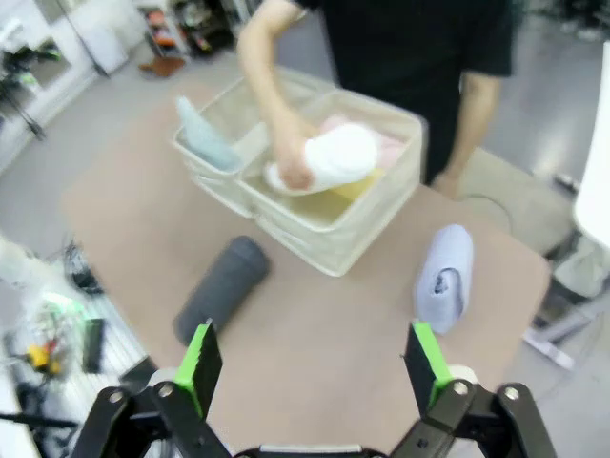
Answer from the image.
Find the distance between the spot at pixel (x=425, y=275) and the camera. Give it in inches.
19.8 in.
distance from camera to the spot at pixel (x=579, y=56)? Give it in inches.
81.8 in.
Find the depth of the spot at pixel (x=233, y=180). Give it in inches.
23.6 in.
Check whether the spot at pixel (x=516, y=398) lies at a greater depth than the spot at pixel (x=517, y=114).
Nope.
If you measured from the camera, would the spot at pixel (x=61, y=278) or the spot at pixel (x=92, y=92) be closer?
The spot at pixel (x=61, y=278).
